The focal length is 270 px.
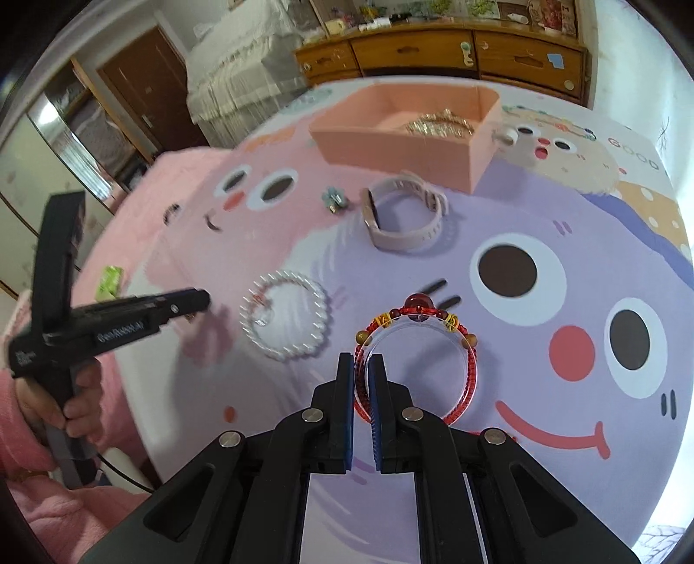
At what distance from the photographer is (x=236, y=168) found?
0.372 meters

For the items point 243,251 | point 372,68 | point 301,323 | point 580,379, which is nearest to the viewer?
point 580,379

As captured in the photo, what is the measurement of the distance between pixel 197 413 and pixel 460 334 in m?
0.195

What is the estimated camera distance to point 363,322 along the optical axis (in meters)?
0.179

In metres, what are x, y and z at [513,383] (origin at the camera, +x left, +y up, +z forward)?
(-0.089, -0.048, 0.128)

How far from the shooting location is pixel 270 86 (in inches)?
47.46

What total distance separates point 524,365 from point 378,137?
0.217 meters

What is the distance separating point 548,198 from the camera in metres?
0.184

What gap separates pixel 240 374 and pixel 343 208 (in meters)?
0.166

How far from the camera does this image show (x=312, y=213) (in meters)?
0.249

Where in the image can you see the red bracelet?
(419, 347)

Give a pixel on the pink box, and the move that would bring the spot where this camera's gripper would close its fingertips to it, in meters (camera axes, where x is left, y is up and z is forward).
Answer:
[391,143], offset (-0.032, 0.174, 0.085)

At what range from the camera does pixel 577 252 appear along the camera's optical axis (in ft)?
0.495

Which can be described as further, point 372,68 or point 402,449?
point 372,68

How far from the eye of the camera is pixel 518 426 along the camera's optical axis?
0.116 m

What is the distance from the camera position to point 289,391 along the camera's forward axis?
0.540ft

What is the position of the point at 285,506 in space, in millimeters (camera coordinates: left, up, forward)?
(14, -44, 43)

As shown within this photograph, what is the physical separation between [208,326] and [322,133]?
8.83 inches

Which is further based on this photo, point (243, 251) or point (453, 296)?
point (243, 251)
